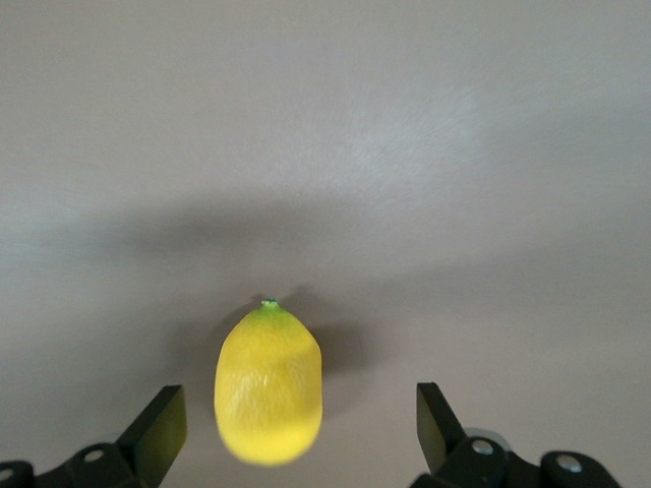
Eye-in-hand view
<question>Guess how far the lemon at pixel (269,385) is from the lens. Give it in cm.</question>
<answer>Estimated at 19.6 cm.</answer>
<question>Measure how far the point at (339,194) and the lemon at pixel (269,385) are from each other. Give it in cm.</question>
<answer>Estimated: 11.8 cm.</answer>
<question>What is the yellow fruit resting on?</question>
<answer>A plain grey surface</answer>
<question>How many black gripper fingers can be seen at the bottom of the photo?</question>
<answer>There are two black gripper fingers.</answer>
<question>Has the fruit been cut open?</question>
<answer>No, the fruit is whole.</answer>
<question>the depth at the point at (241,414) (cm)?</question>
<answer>Around 19.8 cm.</answer>
